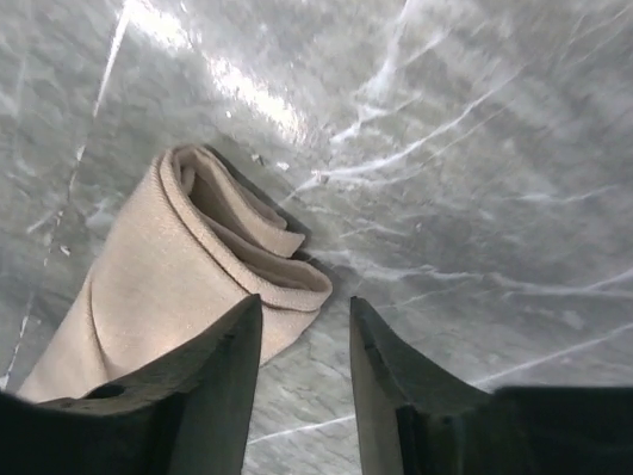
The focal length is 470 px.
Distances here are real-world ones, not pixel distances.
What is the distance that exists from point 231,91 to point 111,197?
0.264 feet

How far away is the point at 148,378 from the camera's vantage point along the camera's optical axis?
0.271ft

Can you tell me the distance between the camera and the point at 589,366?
0.175m

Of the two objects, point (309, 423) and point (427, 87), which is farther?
point (309, 423)

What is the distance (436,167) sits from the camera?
0.163 metres

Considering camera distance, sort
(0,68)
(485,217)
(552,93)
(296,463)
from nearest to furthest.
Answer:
(552,93), (485,217), (0,68), (296,463)

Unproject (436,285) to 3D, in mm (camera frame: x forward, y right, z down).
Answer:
(181, 47, 19)

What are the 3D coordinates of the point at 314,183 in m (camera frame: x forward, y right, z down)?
(0.179, -0.001, -0.021)

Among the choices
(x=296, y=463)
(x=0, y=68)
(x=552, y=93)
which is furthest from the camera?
(x=296, y=463)

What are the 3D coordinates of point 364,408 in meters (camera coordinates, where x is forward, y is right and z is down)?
(0.103, 0.011, 0.038)

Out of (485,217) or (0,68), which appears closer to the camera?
(485,217)

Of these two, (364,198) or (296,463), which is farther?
(296,463)

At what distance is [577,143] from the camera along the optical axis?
0.146 metres

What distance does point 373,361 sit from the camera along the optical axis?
0.305 ft

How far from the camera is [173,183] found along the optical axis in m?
0.163

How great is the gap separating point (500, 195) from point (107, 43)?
156 mm

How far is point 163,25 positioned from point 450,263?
0.136 m

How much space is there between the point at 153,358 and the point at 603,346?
0.605ft

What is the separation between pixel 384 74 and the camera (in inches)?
6.12

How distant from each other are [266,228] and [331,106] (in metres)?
0.050

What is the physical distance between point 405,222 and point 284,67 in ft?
0.231

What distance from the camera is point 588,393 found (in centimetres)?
3.3

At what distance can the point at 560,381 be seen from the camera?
18.2 centimetres
